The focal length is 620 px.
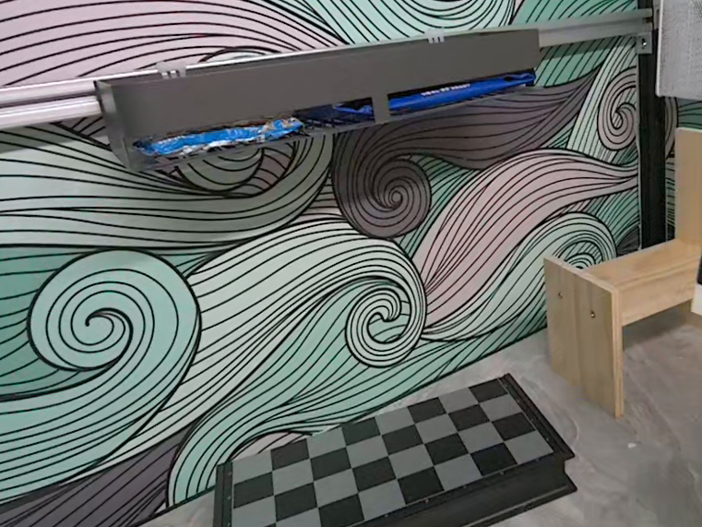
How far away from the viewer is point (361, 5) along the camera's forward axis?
26.87 inches

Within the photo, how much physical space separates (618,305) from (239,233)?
1.312ft

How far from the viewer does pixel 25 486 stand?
26.41 inches

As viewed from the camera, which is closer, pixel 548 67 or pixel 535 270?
pixel 548 67

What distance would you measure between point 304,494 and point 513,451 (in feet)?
0.627

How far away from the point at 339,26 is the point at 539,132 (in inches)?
12.09

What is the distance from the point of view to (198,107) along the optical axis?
0.495m

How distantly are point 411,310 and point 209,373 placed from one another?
24.1 cm

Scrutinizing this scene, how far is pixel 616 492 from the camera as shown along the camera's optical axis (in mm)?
544

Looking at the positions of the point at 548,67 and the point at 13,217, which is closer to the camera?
the point at 13,217

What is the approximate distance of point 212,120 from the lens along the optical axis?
0.501 metres

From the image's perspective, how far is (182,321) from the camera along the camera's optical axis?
69.2 centimetres

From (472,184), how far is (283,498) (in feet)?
1.353

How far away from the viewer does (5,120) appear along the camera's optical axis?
0.568 meters

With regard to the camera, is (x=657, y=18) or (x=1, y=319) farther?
(x=657, y=18)

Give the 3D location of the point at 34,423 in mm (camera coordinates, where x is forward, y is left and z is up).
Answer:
(660, 275, -133)

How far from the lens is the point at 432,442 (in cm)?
61.3

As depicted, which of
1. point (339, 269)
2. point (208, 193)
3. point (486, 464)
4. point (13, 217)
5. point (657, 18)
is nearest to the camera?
point (486, 464)

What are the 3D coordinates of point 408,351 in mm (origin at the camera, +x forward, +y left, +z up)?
(808, -79, -105)

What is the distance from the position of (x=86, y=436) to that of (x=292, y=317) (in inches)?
8.44

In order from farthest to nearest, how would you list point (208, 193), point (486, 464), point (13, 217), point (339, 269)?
point (339, 269) → point (208, 193) → point (13, 217) → point (486, 464)

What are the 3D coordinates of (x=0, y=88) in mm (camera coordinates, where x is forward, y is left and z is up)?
(584, 275, 137)

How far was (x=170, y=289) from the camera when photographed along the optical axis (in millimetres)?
681
